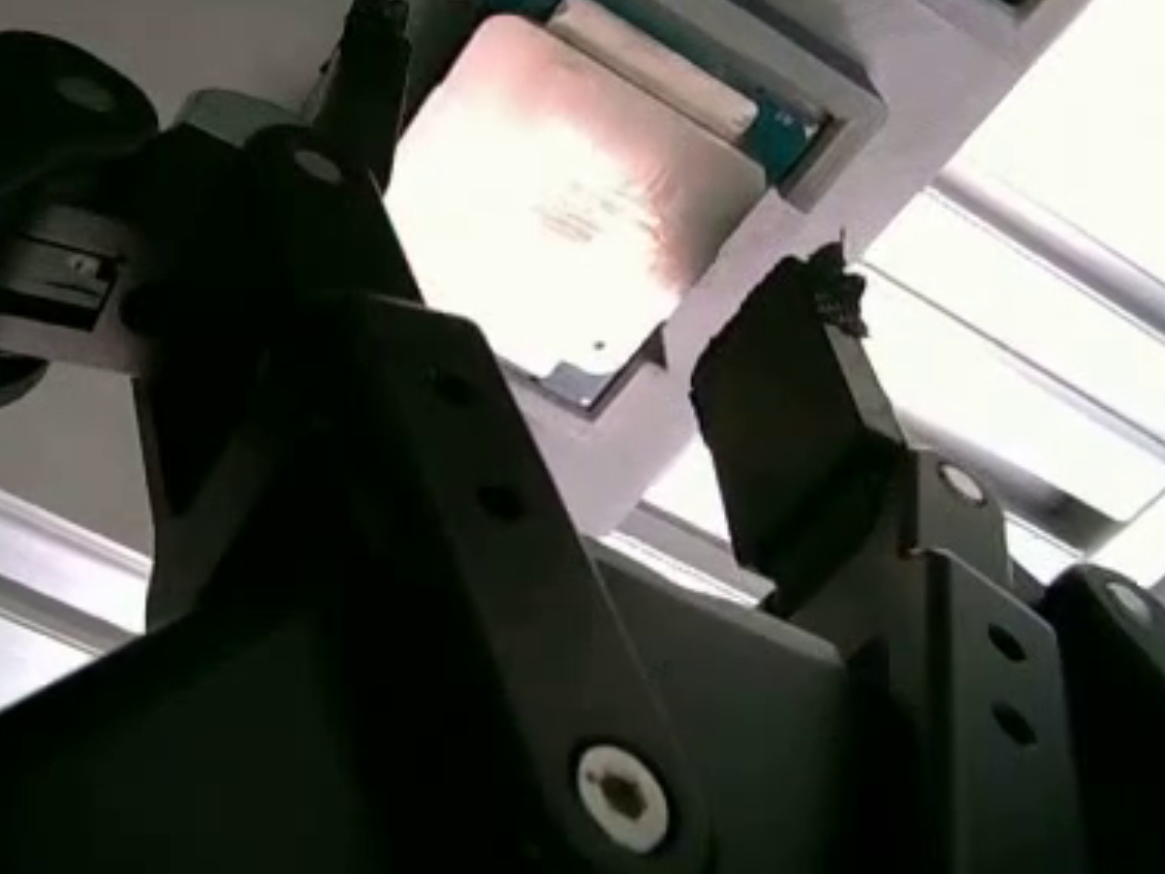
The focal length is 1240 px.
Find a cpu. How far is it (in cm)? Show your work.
Location: (553, 209)
Edge pixels: (423, 113), (679, 298)
Size in pixels = √((679 − 423)² + (298 − 113)²) = 316 px
Actual size ≈ 4.2 cm
Depth = focal length × actual size / size in pixels = 1240 × 4.2 / 316 = 16.5 cm
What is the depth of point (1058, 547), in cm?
21.4
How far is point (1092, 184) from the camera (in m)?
0.178
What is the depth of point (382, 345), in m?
0.088
